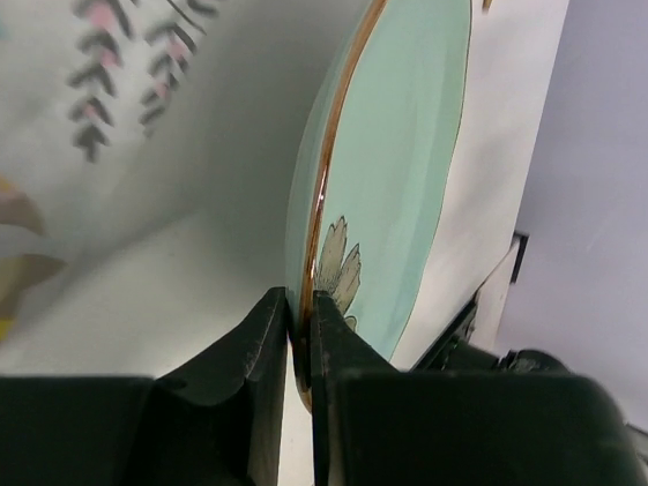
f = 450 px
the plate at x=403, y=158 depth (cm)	22.8
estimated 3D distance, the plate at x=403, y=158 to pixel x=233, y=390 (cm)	18.2
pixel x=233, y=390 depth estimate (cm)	6.6
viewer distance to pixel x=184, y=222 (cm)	17.5
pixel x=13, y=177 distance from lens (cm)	11.9
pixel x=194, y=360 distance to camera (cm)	8.7
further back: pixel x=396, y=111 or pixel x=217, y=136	pixel x=396, y=111
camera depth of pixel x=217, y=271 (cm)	20.0
